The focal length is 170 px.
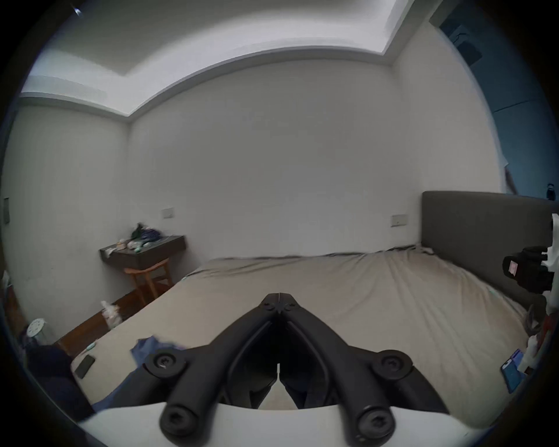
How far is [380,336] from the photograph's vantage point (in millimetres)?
437

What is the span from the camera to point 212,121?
127.1 cm

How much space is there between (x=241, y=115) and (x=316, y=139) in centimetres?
69.5

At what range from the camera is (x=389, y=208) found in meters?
1.199

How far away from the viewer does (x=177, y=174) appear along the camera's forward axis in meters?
1.407

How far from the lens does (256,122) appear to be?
1230 mm

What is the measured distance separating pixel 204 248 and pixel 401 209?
1.857m

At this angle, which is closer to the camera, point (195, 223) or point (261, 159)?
point (261, 159)

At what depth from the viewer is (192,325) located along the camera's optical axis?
588 millimetres

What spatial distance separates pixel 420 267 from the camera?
0.836 m

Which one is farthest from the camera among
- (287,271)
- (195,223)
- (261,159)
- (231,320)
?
(195,223)

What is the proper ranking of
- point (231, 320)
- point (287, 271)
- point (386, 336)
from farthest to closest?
point (287, 271) → point (231, 320) → point (386, 336)

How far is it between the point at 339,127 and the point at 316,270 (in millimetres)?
1135

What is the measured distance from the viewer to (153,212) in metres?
1.527

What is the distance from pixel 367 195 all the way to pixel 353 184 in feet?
0.486

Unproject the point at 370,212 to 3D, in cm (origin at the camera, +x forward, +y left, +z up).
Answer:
(123.1, -74.8, 9.8)

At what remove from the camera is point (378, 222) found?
123.2cm

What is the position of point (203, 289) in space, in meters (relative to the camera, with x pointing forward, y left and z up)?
(0.924, 0.481, -0.412)

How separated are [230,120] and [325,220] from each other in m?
1.208

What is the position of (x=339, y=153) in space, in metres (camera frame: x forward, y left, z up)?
(1.188, -0.476, 0.563)

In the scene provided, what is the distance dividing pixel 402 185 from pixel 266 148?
1206 mm

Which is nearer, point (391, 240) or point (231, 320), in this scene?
point (231, 320)

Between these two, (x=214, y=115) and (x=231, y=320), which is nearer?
(x=231, y=320)
